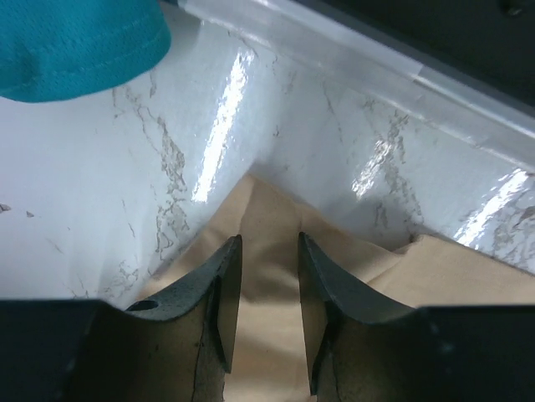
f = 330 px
(1) In this image, would the teal cloth at pixel <65, 49> be right or left of the tan cloth at pixel <433, 271>?
Solution: left
(2) With respect to the teal cloth at pixel <65, 49>, where is the tan cloth at pixel <433, 271> in depth from the camera: farther or closer?
Solution: farther
(3) To put the teal cloth at pixel <65, 49> at the tan cloth at pixel <433, 271>, which way in the frame must it move? Answer with up or down.
Solution: down
